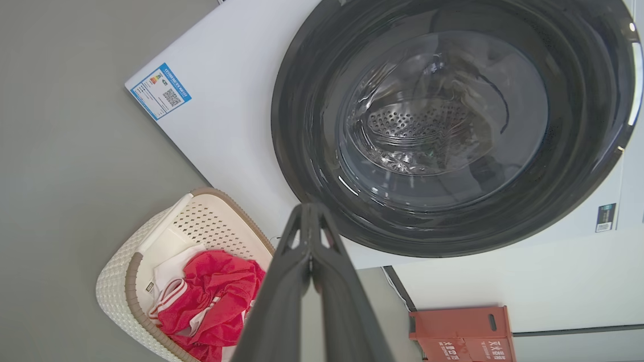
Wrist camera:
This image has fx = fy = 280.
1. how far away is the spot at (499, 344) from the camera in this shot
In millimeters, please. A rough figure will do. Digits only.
1440
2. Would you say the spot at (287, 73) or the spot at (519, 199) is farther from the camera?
spot at (519, 199)
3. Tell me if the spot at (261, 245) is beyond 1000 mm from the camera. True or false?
false
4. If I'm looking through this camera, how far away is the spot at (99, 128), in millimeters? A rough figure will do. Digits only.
456
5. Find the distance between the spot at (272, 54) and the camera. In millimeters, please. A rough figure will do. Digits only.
392
